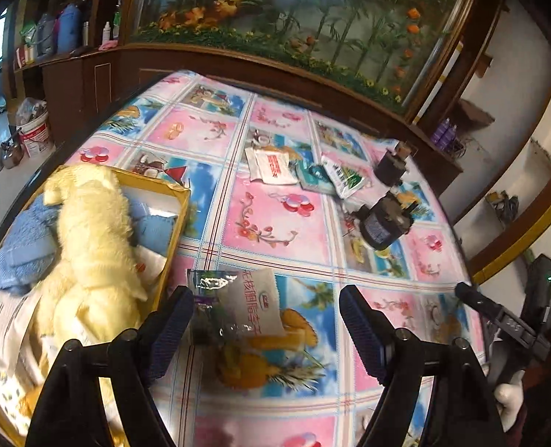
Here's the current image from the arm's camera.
What's the distance from my viewpoint to pixel (79, 281)?
(a) 0.097 m
(b) 0.137 m
(a)
How much distance lies between pixel (306, 416) and pixel (135, 355), point to point?
(a) 0.245 m
(b) 0.173 m
(b)
Is pixel (135, 355) less than 0.11 m away from where the picture was taken?
(a) No
(b) Yes
(b)
Measure pixel (123, 173) to pixel (79, 281), straight line.
(a) 0.130 m
(b) 0.190 m
(a)
